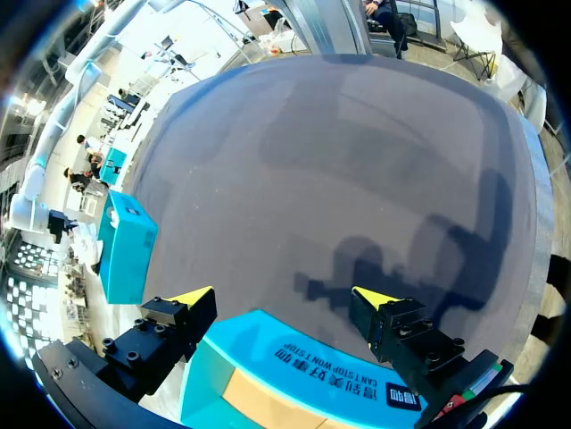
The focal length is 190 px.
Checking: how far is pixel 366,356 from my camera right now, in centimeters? ~20.8 centimeters
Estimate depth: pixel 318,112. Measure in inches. ~13.2 inches
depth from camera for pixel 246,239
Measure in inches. ~13.3 inches
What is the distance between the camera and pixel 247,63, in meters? ~1.927 meters
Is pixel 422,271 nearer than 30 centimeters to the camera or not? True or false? true
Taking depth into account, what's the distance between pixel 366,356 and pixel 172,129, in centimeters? ~91.8 centimeters
